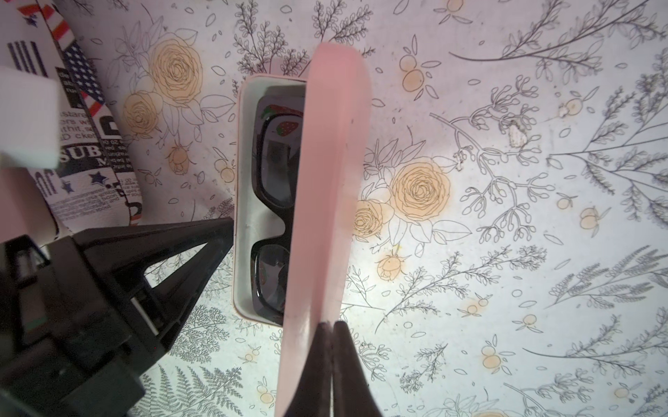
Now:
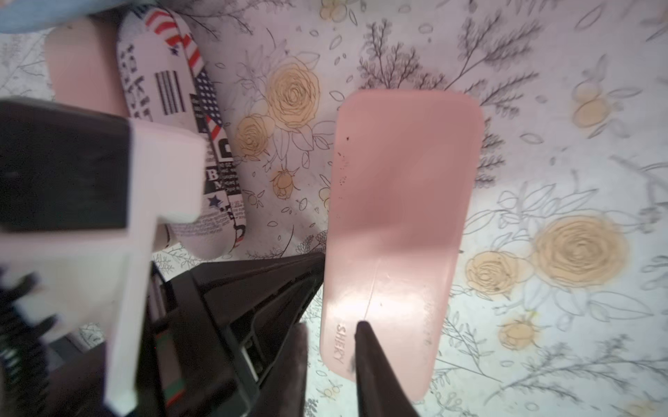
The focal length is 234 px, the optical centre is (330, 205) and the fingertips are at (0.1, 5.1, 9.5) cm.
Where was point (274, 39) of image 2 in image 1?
[150, 15]
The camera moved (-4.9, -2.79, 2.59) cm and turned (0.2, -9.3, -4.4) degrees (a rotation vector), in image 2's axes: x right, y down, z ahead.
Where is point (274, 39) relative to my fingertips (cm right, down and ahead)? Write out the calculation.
In image 1: (150, 15)
Lens distortion: small
Without the rotation = (150, 15) rotated by (-0.2, 9.3, 4.4) degrees = (217, 24)
Parallax in x = 217 - 274 = -57 px
Pixels from centre = 217 - 330 = -113 px
Depth = (focal length * move right - pixels from centre * move ahead) / parallax = (234 * (-4.9) - (-113) * 2.59) / (-57) = (-1146.6 - (-292.67)) / (-57) = -853.93 / (-57) = 15.0 cm
Right of the camera ≈ -3.6 cm
Down from the camera ≈ -10.0 cm
Offset = (right, down, depth) - fingertips = (-3.6, -10.0, 15.0) - (0.1, 5.1, 9.5) = (-3.7, -15.1, 5.5) cm
Between the fingers? no
